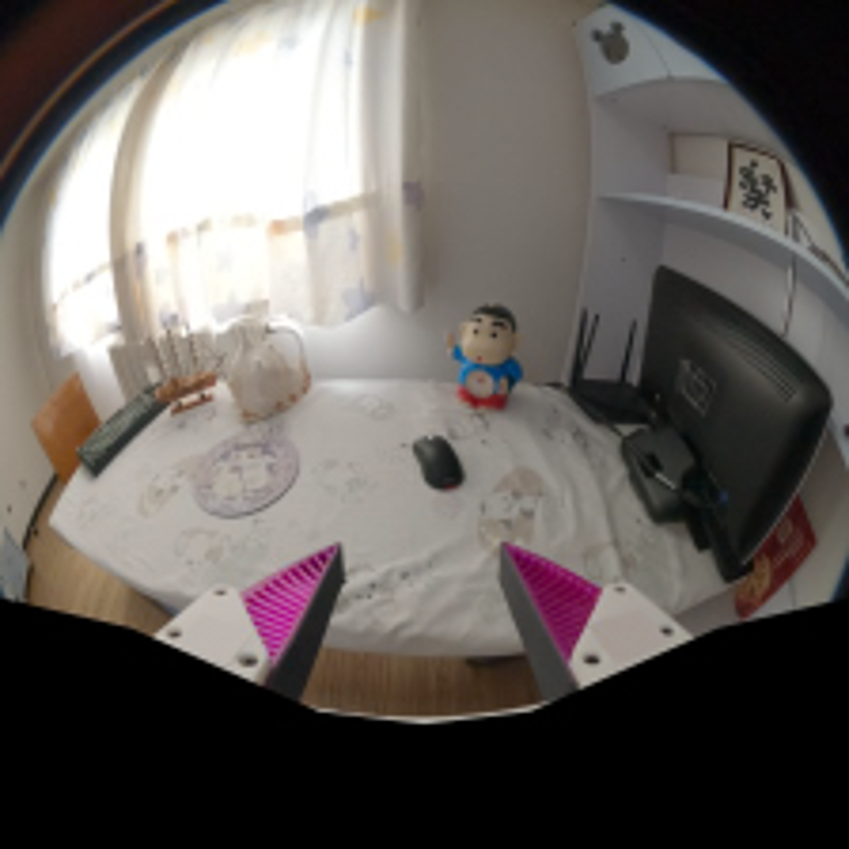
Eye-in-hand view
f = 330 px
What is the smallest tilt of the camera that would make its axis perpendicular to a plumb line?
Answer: 38 degrees
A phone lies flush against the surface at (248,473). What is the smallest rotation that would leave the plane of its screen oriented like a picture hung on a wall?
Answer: 89 degrees
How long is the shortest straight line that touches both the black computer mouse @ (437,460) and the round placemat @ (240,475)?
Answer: 21.3 cm
